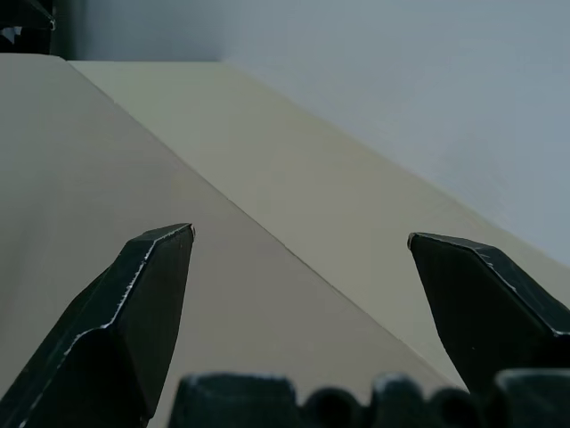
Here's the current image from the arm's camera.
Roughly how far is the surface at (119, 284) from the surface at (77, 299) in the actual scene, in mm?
Approx. 9mm

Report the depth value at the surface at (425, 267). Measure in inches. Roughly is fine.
Approx. 4in

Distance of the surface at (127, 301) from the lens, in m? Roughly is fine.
Approx. 0.06m

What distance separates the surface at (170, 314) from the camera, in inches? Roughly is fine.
Approx. 3in

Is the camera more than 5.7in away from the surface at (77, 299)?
Nope

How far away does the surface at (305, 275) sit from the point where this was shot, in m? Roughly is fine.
Approx. 0.33m

